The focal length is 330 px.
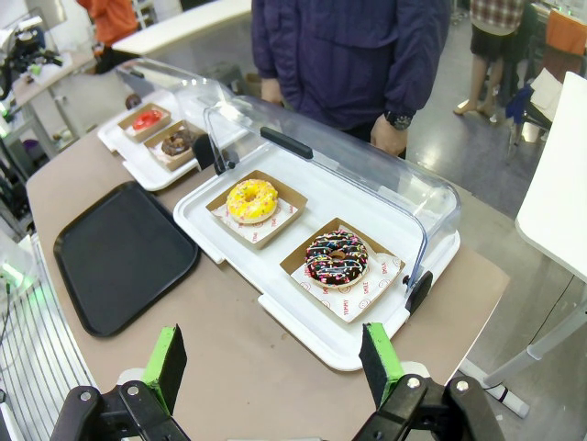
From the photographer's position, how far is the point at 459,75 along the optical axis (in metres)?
2.738

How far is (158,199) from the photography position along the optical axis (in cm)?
67.3

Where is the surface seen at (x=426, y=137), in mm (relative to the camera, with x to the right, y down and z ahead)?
(923, -629, 2130)

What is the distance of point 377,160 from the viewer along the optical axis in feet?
1.346

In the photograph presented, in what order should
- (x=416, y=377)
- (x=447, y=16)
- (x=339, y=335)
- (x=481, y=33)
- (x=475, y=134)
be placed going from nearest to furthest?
(x=416, y=377)
(x=339, y=335)
(x=447, y=16)
(x=481, y=33)
(x=475, y=134)

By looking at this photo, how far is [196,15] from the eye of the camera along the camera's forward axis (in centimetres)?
154.8

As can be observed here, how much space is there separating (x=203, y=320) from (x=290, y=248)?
0.182 meters

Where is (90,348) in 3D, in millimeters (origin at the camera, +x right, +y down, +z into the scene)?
(-346, 206, 463)

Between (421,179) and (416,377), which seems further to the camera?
(421,179)

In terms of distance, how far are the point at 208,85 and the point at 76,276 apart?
0.471 metres

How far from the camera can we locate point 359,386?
0.396 m

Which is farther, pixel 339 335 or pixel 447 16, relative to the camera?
pixel 447 16

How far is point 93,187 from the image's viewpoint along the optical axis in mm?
740

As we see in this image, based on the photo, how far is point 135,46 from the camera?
133.9 centimetres

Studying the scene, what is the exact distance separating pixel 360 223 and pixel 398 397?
489 millimetres

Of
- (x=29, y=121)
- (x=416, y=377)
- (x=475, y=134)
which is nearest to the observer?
(x=416, y=377)

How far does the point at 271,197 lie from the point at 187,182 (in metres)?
0.233

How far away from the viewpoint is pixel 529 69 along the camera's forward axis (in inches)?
75.96

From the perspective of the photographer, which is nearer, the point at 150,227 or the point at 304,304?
the point at 304,304

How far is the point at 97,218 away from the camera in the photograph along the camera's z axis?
26.19 inches

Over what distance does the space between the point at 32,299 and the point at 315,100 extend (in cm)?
90.5

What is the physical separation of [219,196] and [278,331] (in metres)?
0.282

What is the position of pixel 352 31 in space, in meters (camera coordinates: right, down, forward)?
(0.117, -0.388, 0.571)
